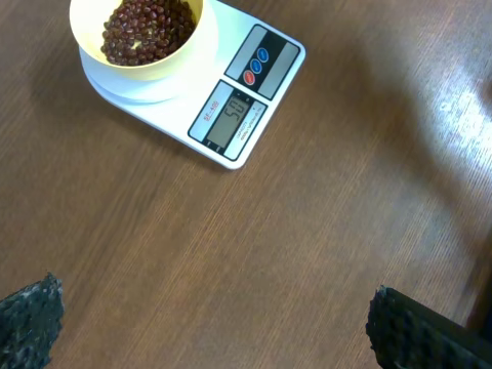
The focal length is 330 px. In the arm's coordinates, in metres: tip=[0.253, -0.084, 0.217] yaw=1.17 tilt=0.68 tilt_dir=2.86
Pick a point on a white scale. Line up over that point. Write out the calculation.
White scale: at (210, 106)
Spot straight below the gripper: (241, 272)
Gap right in the picture ≈ -0.030 m
Gap up in the picture ≈ 0.161 m
Picture right, in the arm's axes = (cos(yaw), sin(yaw)) = (cos(1.17), sin(1.17)) = (0.390, 0.921)
Picture up, in the arm's axes = (-sin(yaw), cos(yaw)) = (-0.921, 0.390)
Move = gap right · picture right + gap up · picture up = -0.030 · (0.390, 0.921) + 0.161 · (-0.921, 0.390) = (-0.160, 0.035) m
Goal = tip + move = (0.253, -0.084) + (-0.160, 0.035) = (0.093, -0.049) m
Length of the move = √((-0.160)² + 0.035²) = 0.164 m
Lined up to begin with (within 0.02 m)? 0.164 ≥ 0.02, so no
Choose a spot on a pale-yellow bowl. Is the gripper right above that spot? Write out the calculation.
Pale-yellow bowl: at (84, 19)
Spot straight below the gripper: (241, 272)
Gap right in the picture ≈ -0.140 m
Gap up in the picture ≈ 0.223 m
Picture right, in the arm's axes = (cos(yaw), sin(yaw)) = (cos(1.17), sin(1.17)) = (0.390, 0.921)
Picture up, in the arm's axes = (-sin(yaw), cos(yaw)) = (-0.921, 0.390)
Move = gap right · picture right + gap up · picture up = -0.140 · (0.390, 0.921) + 0.223 · (-0.921, 0.390) = (-0.260, -0.042) m
Goal = tip + move = (0.253, -0.084) + (-0.260, -0.042) = (-0.007, -0.126) m
Length of the move = √((-0.260)² + (-0.042)²) = 0.263 m
Lined up (within 0.02 m)? 0.263 ≥ 0.02, so no
